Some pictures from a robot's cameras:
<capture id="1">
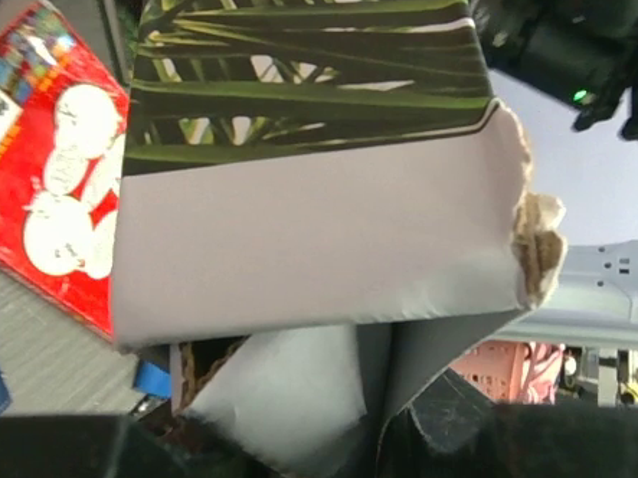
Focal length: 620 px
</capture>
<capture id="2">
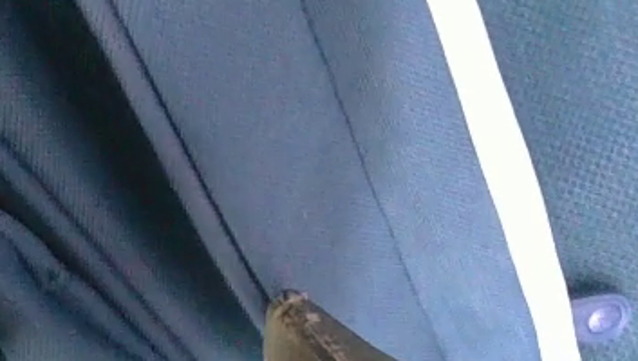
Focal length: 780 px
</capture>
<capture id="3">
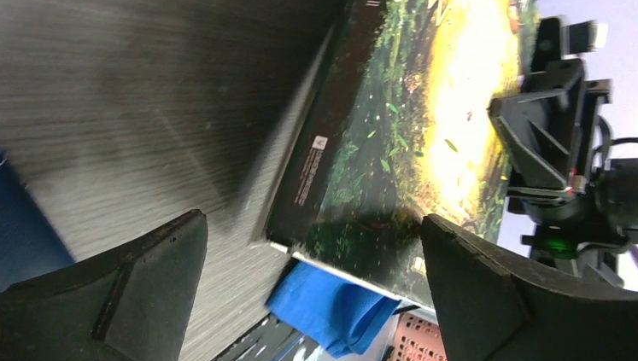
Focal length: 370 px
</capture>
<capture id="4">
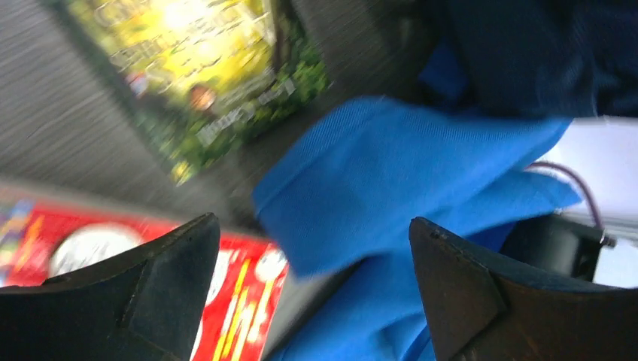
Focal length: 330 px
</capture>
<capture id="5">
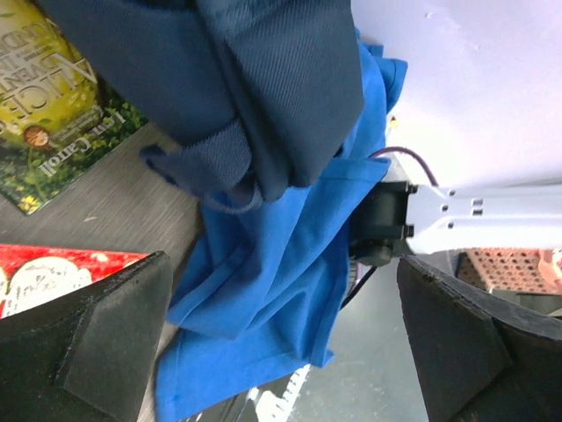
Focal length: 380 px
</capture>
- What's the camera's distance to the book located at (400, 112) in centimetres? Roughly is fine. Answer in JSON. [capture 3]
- {"estimate_cm": 13}
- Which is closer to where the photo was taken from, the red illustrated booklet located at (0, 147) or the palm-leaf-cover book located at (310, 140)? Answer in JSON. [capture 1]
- {"estimate": "palm-leaf-cover book"}
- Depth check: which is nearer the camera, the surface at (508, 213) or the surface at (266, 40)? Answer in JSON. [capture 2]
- {"estimate": "surface at (266, 40)"}
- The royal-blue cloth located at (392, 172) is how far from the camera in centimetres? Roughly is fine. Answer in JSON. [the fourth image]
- {"estimate_cm": 21}
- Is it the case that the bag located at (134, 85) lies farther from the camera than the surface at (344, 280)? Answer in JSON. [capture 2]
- {"estimate": false}
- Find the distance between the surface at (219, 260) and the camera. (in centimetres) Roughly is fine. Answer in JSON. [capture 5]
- {"estimate_cm": 36}
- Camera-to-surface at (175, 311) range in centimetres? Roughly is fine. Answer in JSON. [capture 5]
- {"estimate_cm": 32}
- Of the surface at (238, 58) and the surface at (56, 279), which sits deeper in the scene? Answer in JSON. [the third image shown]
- {"estimate": "surface at (238, 58)"}
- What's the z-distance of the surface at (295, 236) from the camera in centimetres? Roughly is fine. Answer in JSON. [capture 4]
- {"estimate_cm": 21}
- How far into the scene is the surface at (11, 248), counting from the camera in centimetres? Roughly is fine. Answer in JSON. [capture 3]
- {"estimate_cm": 12}
